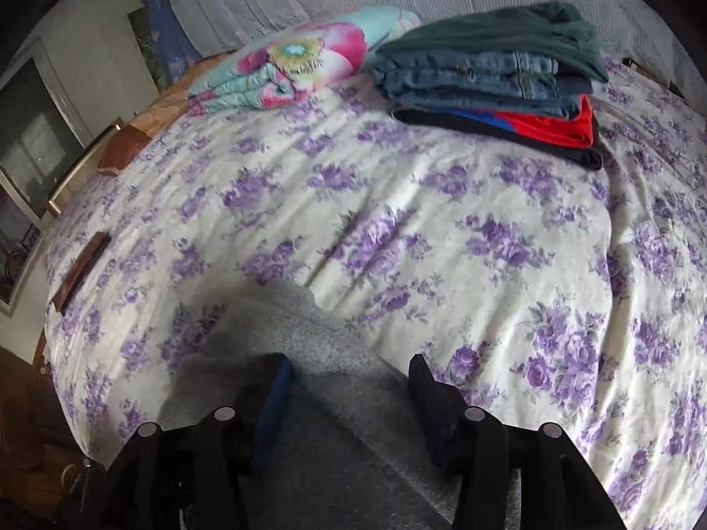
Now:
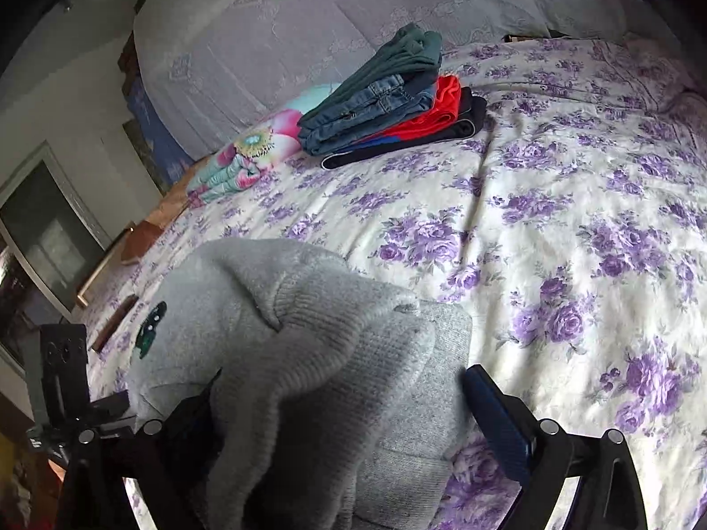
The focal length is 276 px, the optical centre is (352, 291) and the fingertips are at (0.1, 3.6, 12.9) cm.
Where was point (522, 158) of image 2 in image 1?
[649, 253]
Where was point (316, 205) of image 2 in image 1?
[402, 194]
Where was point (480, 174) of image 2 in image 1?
[615, 256]
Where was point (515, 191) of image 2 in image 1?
[646, 311]
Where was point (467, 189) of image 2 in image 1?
[609, 282]
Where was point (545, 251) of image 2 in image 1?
[651, 415]
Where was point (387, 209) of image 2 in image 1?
[532, 279]
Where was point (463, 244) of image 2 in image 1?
[600, 380]
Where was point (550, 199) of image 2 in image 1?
[666, 342]
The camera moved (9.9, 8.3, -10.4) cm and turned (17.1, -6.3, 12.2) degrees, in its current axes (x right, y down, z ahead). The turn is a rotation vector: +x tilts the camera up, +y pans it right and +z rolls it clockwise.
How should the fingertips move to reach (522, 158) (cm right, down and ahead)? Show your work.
Match in image 1: (649, 253)
Lens distortion: too large to triangulate
Depth ≈ 21.8 cm
Right of the camera ≈ 17.3 cm
Down from the camera ≈ -13.6 cm
Offset = (right, down, depth) - fingertips = (17.3, -13.6, 21.8) - (0.1, 3.6, 12.9) = (17.2, -17.2, 8.9) cm
Would the fingertips close on that exact spot? no
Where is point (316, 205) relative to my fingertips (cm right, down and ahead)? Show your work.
Match in image 1: (402, 194)
Lens distortion: small
With the camera's turn undone = (402, 194) rotated by (-17.1, 6.3, -12.2) degrees = (417, 267)
Parallax in x = 417 - 316 = 101 px
Pixels from centre = 417 - 352 = 65 px
Depth = (focal length × move right - pixels from centre × move ahead) / parallax = (276 × 9.9 - 65 × (-10.4)) / 101 = (2732.4 - (-676)) / 101 = 3408.4 / 101 = 33.7 cm
Right of the camera ≈ -4.6 cm
Down from the camera ≈ -11.0 cm
Offset = (right, down, depth) - fingertips = (-4.6, -11.0, 33.7) - (0.1, 3.6, 12.9) = (-4.7, -14.6, 20.8) cm
Would the fingertips close on that exact spot? no
